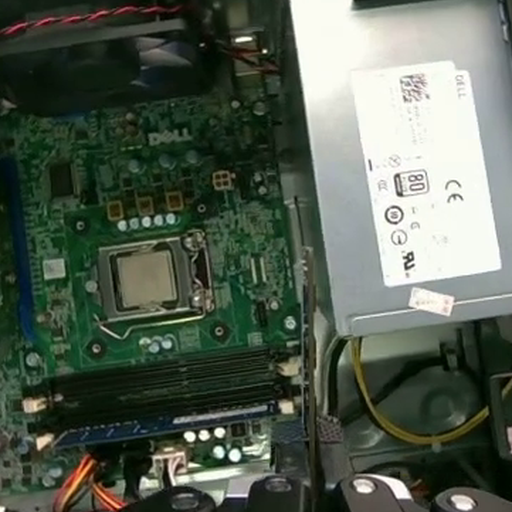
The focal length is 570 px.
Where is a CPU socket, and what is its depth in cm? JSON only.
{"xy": [153, 281], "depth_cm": 33.5}
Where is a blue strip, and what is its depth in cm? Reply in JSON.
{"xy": [9, 165], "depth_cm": 33.5}
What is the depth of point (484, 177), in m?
0.202
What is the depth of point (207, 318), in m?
0.339
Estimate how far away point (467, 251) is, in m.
0.201
